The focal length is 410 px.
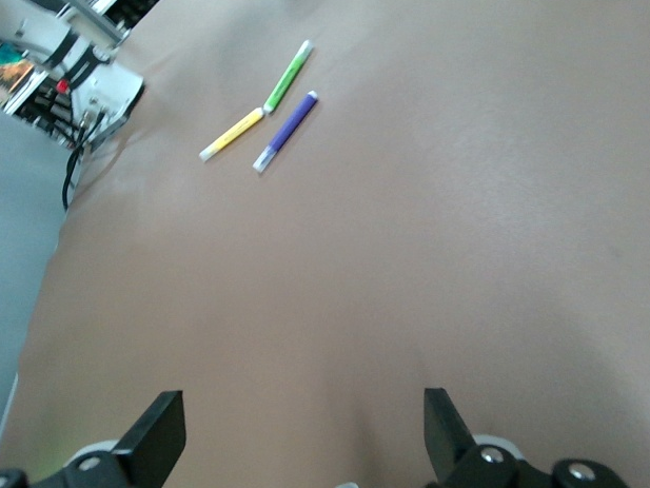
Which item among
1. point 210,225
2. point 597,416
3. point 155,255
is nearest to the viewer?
point 597,416

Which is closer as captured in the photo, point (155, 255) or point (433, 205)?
point (433, 205)

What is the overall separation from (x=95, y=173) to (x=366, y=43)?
76.1 cm

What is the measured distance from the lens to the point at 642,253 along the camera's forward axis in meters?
0.259

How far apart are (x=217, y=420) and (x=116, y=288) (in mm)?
356

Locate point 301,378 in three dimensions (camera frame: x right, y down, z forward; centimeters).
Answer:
(-2.1, 12.2, 36.9)

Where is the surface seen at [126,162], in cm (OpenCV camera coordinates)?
(-43.4, -17.8, 89.8)

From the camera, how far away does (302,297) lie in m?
0.413

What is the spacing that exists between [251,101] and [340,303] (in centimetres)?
44.1

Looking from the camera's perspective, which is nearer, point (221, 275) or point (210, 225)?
point (221, 275)

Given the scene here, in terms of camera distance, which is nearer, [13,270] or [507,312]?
[507,312]

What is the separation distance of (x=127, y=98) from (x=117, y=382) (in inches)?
30.99

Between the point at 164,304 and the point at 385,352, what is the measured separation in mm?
347

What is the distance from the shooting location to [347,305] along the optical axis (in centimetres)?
37.7

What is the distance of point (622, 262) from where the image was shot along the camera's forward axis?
0.863ft

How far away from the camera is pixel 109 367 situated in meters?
0.563

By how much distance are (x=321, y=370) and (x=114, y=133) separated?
3.177ft

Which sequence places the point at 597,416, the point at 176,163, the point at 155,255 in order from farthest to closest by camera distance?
1. the point at 176,163
2. the point at 155,255
3. the point at 597,416

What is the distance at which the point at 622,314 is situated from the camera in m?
0.250

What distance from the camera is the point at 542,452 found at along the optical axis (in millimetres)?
242

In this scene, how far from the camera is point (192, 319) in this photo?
50.2 centimetres

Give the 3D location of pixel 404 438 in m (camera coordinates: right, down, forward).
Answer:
(0.057, 0.142, 0.293)

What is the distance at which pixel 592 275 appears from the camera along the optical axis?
0.885ft
